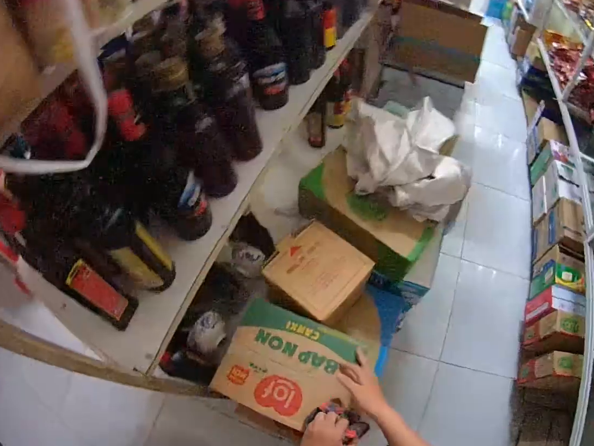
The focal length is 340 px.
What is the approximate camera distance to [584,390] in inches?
24.35

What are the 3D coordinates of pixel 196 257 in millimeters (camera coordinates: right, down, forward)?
(-163, 56, 522)

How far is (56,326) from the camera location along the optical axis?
1.562 feet

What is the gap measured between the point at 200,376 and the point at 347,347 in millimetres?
300

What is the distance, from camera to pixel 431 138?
734 mm

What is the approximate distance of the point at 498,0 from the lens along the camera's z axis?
7.382ft

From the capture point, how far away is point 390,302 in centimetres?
85.8

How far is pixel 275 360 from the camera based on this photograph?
61.2cm

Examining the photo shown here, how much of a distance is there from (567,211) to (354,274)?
3.777ft

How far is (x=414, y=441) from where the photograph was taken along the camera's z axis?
1.251 ft

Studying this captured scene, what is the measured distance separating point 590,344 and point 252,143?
3.726 feet

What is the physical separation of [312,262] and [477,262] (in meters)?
1.117

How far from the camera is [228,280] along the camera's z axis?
2.641 feet

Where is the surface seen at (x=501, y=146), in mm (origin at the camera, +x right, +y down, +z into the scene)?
(1506, -563, 2092)

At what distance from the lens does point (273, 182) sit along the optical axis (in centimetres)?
102.8

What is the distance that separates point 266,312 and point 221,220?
0.255m

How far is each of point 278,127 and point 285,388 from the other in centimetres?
52.1

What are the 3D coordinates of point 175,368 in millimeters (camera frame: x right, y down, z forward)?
(-244, 289, 595)
